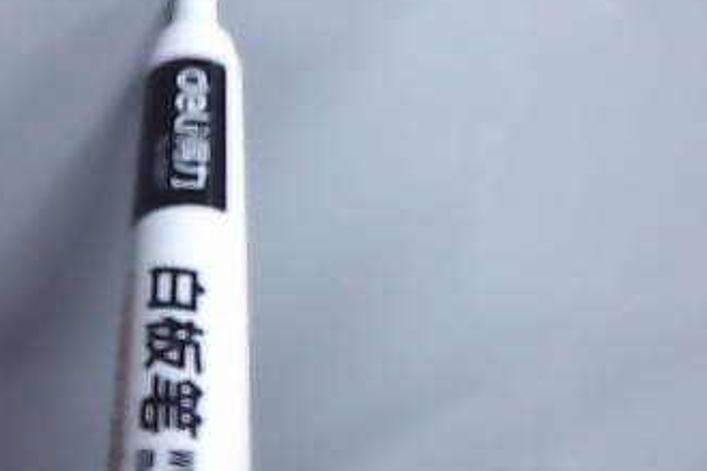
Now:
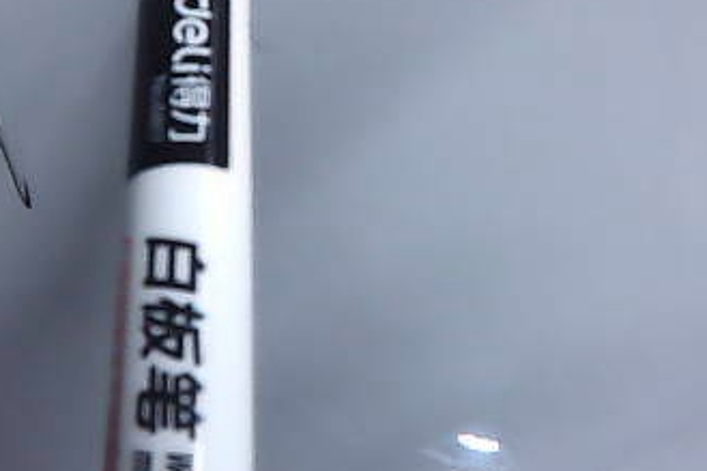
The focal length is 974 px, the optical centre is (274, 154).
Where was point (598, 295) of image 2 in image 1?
hidden
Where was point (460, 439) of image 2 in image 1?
out of view
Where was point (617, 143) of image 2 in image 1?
hidden
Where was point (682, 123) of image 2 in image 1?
hidden
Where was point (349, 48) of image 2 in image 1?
out of view
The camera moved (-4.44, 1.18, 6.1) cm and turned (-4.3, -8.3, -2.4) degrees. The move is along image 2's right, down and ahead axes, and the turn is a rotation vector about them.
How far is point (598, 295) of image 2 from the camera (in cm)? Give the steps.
In image 1: hidden, so can't triangulate
Depth by eye ~ 17.5 cm
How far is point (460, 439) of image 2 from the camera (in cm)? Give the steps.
In image 1: out of view, so can't triangulate
Depth by eye ~ 21.9 cm
